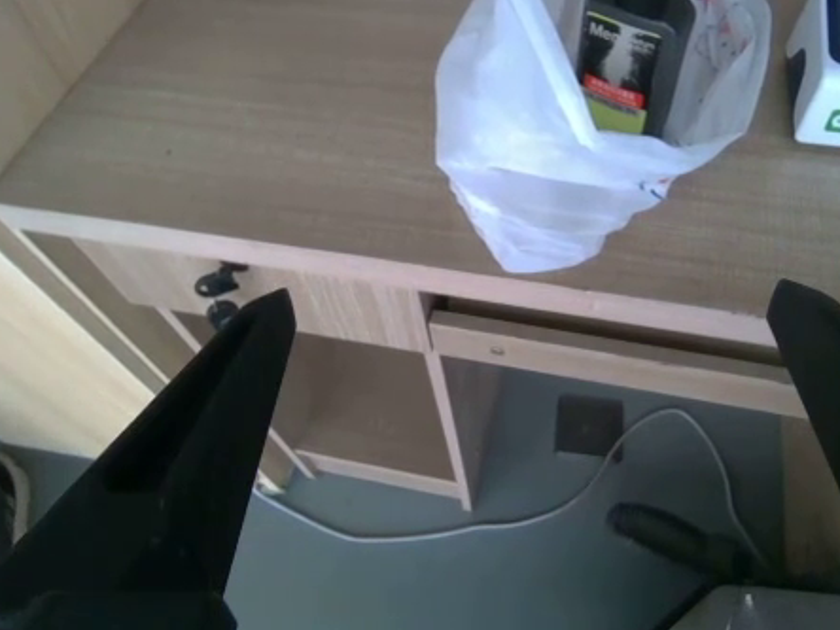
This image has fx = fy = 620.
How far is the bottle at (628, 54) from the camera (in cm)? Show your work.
Real size ≈ 6.3 cm
Opposite edges: (579, 48), (680, 61)
Apparent size = sqrt((680 - 579)^2 + (61 - 48)^2) = 102 px
Distance from the camera = focal length * real size / apparent size = 620 * 6.3 / 102 = 38.3 cm
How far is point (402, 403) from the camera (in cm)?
98.5
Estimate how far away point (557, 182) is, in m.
0.325
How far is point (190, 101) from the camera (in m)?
0.489
